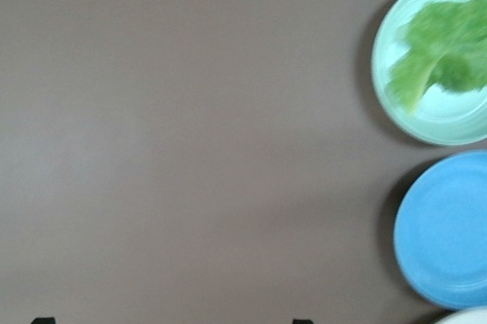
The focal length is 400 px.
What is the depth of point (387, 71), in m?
0.482
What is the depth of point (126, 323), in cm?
53.1
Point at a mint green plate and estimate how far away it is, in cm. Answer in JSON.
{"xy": [448, 118], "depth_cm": 48.6}
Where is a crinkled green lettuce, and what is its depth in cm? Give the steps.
Pixel: (464, 47)
Opposite edges: (435, 2), (463, 91)
Size in the image = √((463 - 435)² + (91 - 2)²) = 93 px
Actual size ≈ 11.2 cm
Depth = focal length × actual size / size in the image = 400 × 11.2 / 93 = 48.2 cm
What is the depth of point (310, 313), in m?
0.528
